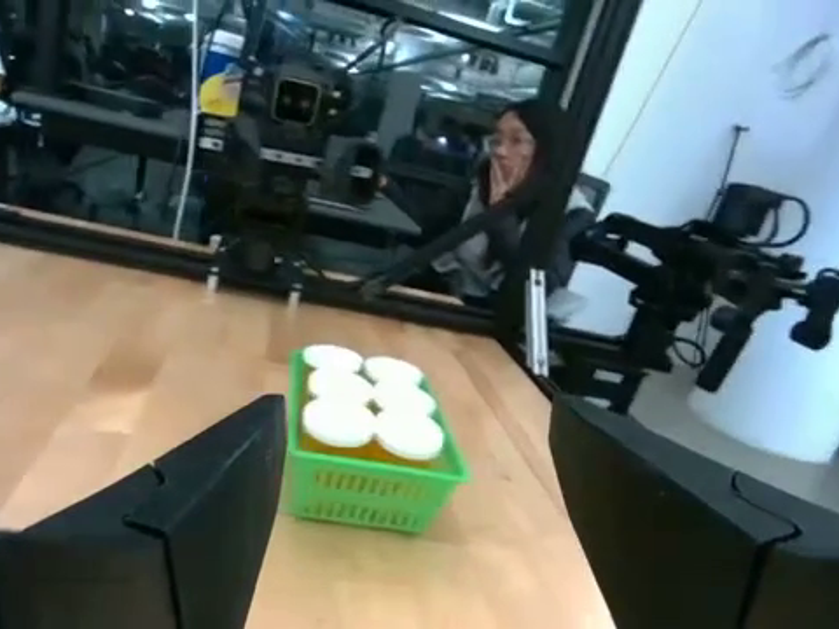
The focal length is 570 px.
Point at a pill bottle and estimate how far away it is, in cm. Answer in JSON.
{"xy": [408, 434], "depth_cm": 36.1}
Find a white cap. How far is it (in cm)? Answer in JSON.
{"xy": [338, 421], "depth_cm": 35.3}
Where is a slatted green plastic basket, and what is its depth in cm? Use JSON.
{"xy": [373, 495], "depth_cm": 35.6}
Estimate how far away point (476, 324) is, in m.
0.829
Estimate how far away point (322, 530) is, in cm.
35.8
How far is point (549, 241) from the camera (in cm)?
78.7
